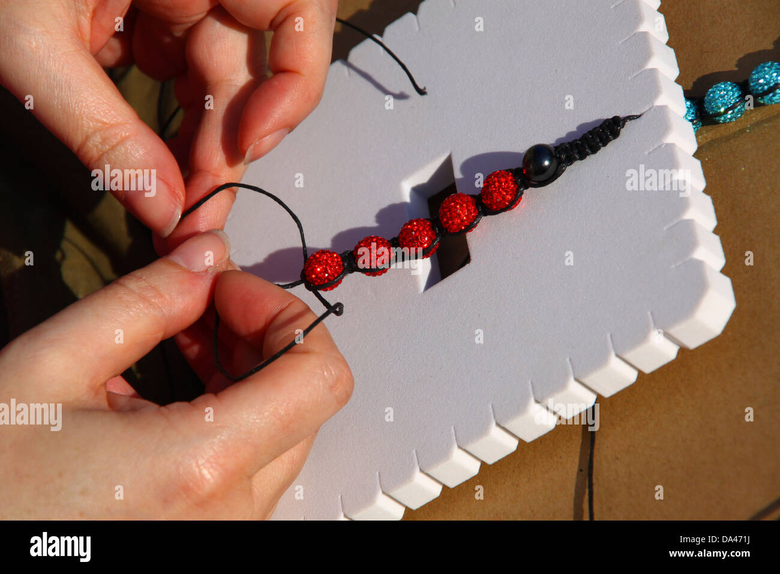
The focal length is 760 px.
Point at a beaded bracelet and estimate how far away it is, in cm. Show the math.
Position in the image: (420, 229)
Edge pixels: (213, 322), (639, 116)
Size in pixels = sqrt((639 - 213)^2 + (322 - 116)^2) = 473 px
Real size ≈ 11.6 cm
Distance = focal length * real size / size in pixels = 760 * 11.6 / 473 = 18.6 cm
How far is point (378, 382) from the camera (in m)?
0.193
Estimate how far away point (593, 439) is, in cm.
19.4
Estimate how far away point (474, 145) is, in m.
0.197
